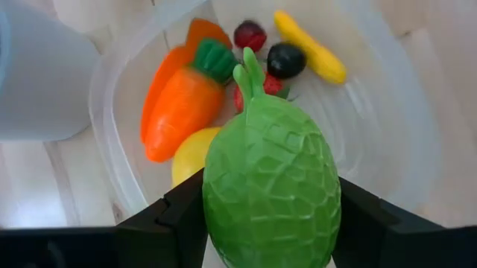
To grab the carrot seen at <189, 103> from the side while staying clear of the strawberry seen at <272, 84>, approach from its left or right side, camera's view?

left

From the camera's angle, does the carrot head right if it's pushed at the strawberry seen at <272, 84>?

yes

